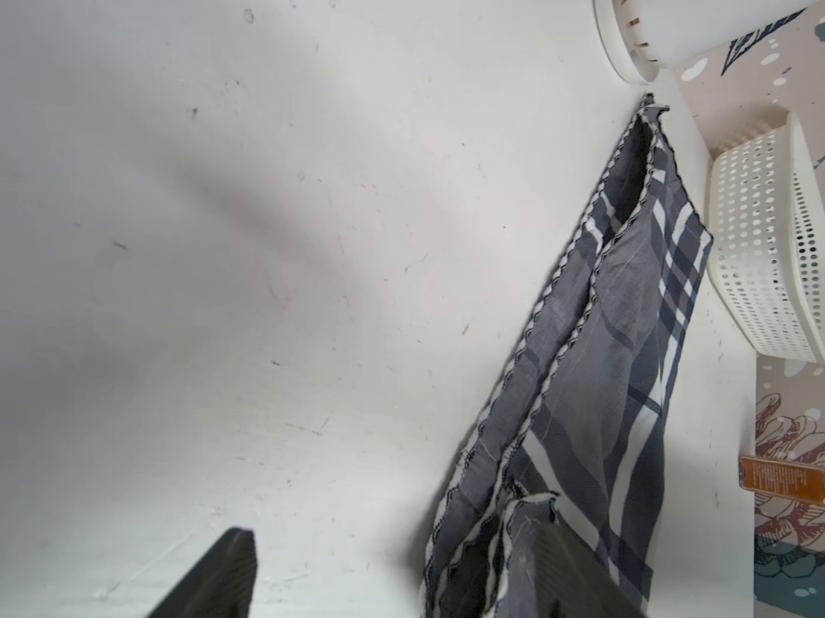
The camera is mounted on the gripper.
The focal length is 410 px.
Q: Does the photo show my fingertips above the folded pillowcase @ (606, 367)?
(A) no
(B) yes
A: A
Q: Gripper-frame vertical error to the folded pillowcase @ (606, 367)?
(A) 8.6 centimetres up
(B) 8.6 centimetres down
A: B
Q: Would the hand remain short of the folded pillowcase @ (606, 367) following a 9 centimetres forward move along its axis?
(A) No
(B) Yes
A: B
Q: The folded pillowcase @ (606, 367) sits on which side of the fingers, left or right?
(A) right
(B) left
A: A
